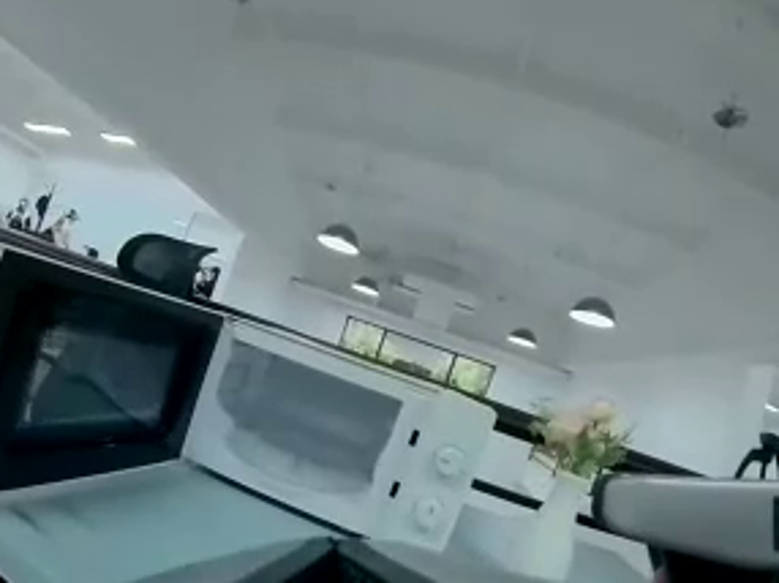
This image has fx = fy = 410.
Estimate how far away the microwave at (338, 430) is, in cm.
59.7
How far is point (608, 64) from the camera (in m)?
2.192
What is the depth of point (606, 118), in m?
2.595
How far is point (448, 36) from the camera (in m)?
2.492
